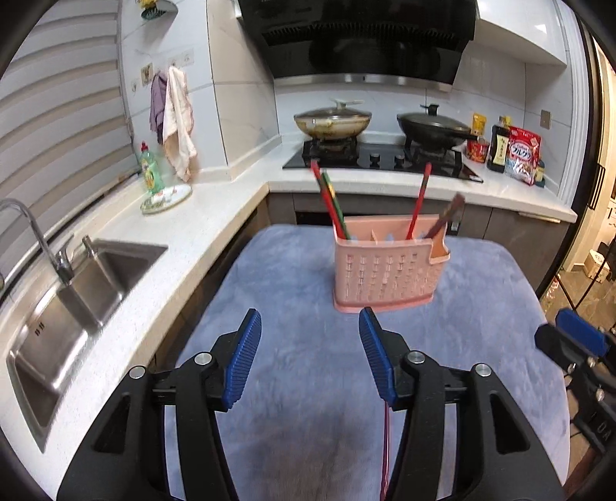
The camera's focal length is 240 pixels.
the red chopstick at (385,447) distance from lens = 209 mm
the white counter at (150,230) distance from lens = 568 mm
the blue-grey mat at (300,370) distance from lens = 313 mm
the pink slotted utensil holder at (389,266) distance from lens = 330 mm
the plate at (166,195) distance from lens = 739 mm
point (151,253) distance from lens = 475 mm
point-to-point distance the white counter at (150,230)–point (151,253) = 139 mm
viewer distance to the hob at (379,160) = 796 mm
